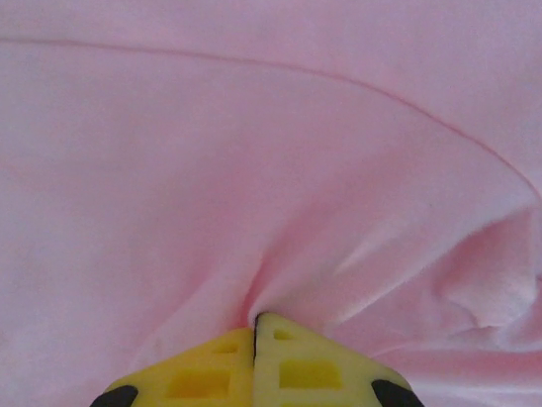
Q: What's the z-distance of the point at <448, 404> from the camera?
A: 127 millimeters
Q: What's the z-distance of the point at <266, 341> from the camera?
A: 80 millimeters
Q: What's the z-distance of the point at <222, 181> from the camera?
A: 120 millimeters
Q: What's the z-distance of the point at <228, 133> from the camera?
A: 117 millimeters
